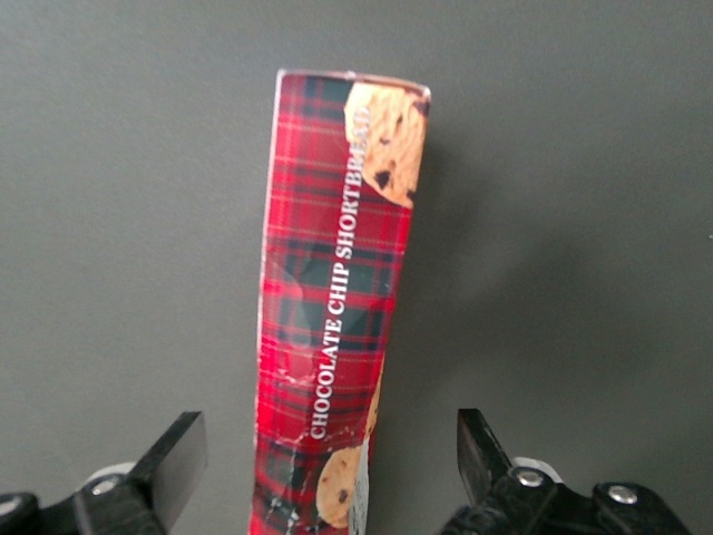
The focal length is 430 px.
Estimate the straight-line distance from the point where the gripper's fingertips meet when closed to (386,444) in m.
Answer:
0.077

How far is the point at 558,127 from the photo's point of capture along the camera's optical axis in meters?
0.190

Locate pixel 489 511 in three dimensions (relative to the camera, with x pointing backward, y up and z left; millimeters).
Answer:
(-86, -47, -26)

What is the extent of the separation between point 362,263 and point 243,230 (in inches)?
4.12

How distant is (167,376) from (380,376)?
0.138 m

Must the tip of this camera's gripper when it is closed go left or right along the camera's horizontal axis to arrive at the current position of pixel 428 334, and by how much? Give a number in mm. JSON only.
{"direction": "right", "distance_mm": 46}

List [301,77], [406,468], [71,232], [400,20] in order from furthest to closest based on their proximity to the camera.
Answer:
[406,468] > [71,232] > [400,20] > [301,77]

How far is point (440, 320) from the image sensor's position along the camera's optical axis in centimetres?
21.1

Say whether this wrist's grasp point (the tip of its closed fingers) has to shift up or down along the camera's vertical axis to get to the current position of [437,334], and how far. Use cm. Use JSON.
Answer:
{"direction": "up", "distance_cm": 2.2}

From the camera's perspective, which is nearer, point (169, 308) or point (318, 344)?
point (318, 344)

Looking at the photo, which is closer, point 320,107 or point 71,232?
point 320,107

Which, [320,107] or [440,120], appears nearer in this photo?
[320,107]

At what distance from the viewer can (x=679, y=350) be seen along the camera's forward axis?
211mm

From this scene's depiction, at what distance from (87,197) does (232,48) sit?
0.097 m

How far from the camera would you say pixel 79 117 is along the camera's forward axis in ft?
0.638

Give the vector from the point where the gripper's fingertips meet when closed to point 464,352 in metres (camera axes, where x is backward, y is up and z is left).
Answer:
(-0.051, 0.013, -0.064)

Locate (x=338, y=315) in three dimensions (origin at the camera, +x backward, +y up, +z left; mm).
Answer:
(-119, -12, 6)

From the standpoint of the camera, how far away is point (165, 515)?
118 millimetres

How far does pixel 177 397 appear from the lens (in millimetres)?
223

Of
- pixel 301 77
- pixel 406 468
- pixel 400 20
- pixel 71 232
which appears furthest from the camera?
pixel 406 468

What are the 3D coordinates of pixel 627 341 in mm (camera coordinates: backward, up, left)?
(-211, -33, -132)

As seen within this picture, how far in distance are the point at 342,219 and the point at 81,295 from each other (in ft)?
0.549

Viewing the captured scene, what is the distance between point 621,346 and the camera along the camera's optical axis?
0.211 metres

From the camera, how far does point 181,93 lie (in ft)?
0.627

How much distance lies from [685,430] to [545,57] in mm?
197

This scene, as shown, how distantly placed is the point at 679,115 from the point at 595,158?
0.127 feet

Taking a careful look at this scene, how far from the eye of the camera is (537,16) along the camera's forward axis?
0.181 meters
